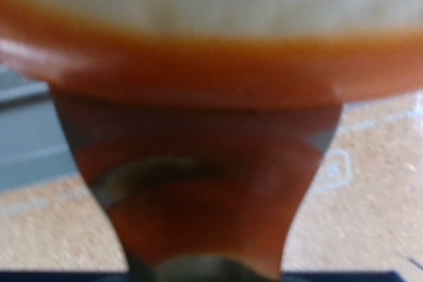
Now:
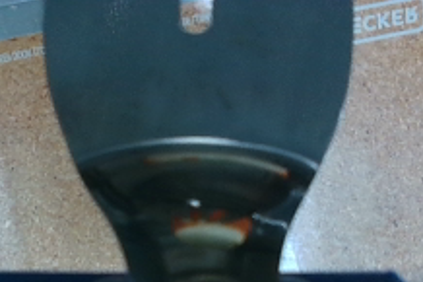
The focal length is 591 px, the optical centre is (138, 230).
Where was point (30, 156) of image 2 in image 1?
out of view
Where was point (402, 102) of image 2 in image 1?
[340, 211]
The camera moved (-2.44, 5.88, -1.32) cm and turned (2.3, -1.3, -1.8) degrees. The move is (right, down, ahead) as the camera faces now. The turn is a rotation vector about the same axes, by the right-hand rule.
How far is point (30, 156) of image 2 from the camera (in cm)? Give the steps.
Match in image 1: out of view, so can't triangulate
Estimated depth ≈ 25.2 cm
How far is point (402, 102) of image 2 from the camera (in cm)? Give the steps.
Match in image 1: (340, 211)
Lens distortion: small
Without the rotation = (340, 211) rotated by (-2.3, 1.3, 1.8) degrees = (355, 241)
Parallax in y = 241 - 102 = 139 px
Pixels from centre = 241 - 230 = 11 px
Depth = (focal length × move down - pixels from centre × move ahead) / parallax = (591 × 5.88 - 11 × (-1.32)) / 139 = (3475.08 - (-14.52)) / 139 = 3489.6 / 139 = 25.1 cm
